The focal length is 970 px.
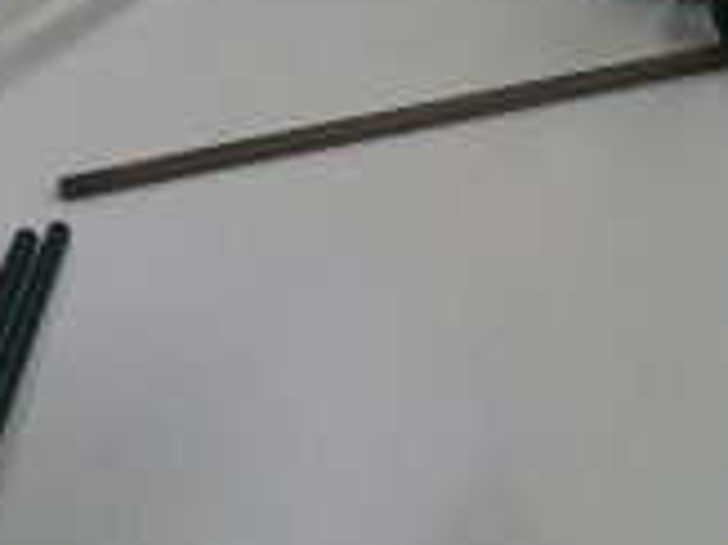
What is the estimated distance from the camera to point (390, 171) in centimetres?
22.0

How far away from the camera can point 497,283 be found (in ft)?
0.664

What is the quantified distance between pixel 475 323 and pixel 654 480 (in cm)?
4.3

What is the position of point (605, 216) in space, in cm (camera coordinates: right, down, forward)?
(5.2, -1.2, 22.6)

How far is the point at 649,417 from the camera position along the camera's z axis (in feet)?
0.611

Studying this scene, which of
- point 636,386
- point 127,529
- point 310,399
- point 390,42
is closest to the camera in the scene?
point 127,529

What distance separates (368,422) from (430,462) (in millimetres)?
13

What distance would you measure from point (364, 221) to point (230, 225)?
0.029 meters

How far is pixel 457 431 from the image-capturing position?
0.569ft

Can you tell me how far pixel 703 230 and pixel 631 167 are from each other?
2.3 cm

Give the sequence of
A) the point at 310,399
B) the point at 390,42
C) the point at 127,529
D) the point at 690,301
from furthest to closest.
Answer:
the point at 390,42 → the point at 690,301 → the point at 310,399 → the point at 127,529

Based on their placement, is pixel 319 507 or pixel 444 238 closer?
pixel 319 507

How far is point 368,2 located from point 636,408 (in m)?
0.137

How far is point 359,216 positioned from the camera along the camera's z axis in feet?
0.681

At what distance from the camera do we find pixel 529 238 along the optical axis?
0.214 meters

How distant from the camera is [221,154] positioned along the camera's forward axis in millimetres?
211

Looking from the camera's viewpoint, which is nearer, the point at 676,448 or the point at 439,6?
the point at 676,448

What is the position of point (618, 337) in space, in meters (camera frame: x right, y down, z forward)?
(0.049, 0.013, 0.199)

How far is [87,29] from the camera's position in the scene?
9.19 inches

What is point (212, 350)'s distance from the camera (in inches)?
6.81

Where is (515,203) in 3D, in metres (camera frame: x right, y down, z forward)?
(0.033, -0.015, 0.222)

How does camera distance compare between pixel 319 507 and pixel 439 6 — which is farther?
pixel 439 6

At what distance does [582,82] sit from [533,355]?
94 mm
